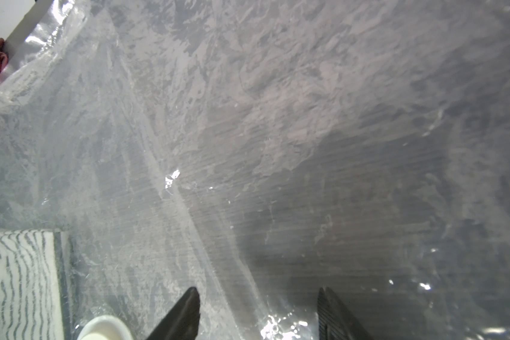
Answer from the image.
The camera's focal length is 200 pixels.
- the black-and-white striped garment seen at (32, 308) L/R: left
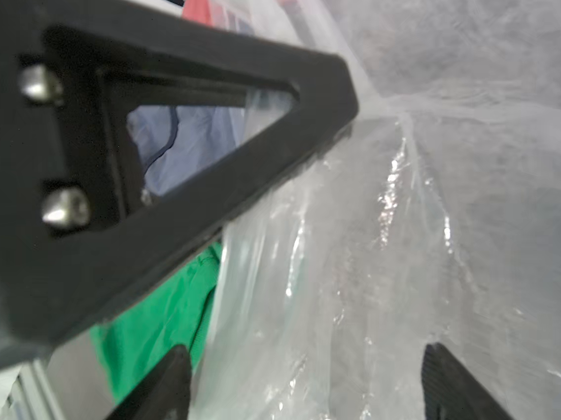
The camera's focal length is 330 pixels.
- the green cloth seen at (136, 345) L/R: left
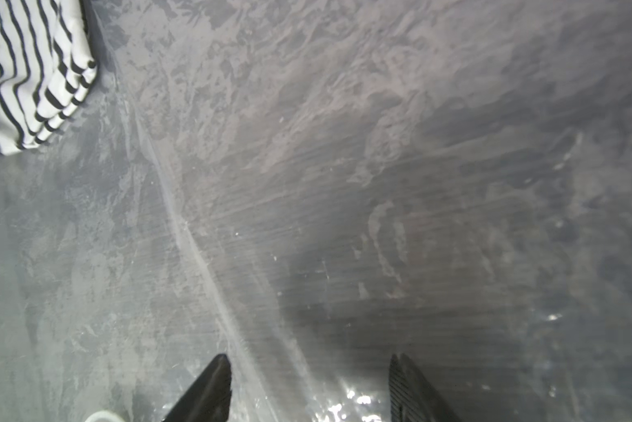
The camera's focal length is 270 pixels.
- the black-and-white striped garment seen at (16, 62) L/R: left
